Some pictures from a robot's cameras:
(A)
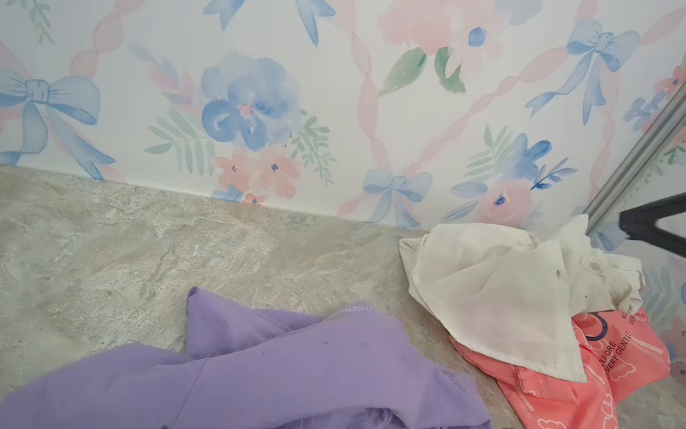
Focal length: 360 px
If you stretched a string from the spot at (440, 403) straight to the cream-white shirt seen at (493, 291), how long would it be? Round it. About 17 centimetres
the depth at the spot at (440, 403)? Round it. About 35 centimetres
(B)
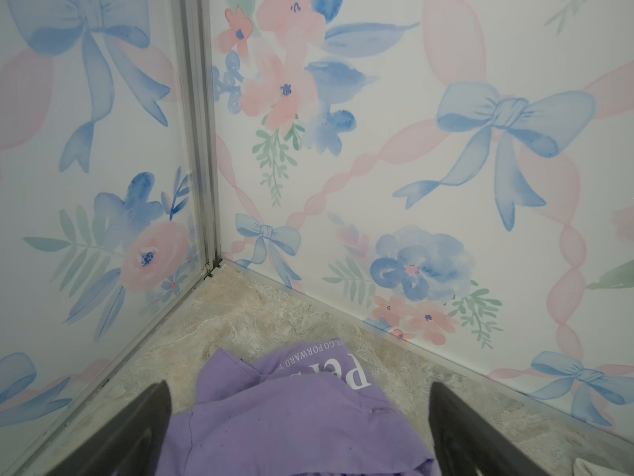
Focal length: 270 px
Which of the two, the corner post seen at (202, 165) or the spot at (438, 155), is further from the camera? The corner post seen at (202, 165)
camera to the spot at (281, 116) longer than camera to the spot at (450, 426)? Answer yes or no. Yes
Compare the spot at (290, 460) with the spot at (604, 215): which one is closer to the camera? The spot at (290, 460)
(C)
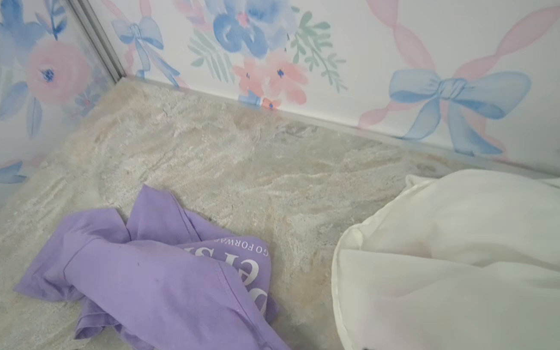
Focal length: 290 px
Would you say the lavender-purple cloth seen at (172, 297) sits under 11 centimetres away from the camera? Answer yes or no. No
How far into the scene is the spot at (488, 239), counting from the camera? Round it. About 27 centimetres
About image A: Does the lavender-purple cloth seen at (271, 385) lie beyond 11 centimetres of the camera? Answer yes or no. Yes
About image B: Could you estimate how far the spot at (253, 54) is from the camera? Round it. About 36 centimetres
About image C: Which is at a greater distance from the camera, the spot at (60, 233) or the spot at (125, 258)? The spot at (60, 233)
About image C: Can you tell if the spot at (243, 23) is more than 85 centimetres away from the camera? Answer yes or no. No
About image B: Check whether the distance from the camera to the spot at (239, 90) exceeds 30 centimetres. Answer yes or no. Yes
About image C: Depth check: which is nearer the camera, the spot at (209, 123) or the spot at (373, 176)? The spot at (373, 176)
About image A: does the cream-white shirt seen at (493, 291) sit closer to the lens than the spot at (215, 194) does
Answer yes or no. Yes
